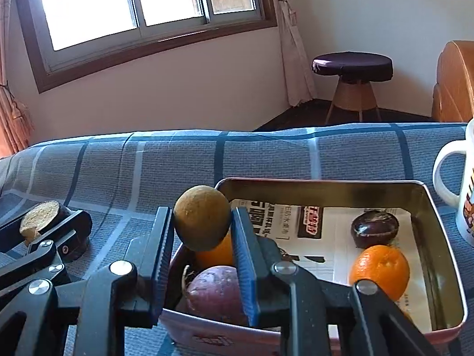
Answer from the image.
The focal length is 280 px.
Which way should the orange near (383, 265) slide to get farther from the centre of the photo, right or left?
Right.
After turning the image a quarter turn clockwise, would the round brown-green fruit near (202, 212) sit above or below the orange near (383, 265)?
Above.
